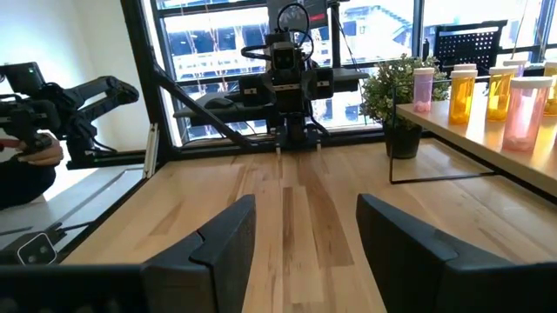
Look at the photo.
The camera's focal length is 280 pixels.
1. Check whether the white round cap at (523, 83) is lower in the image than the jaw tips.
no
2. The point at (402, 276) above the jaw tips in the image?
no
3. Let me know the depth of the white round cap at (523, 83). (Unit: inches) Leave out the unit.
8.7
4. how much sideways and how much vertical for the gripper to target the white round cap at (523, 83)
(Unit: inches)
7.1 right; 1.3 up
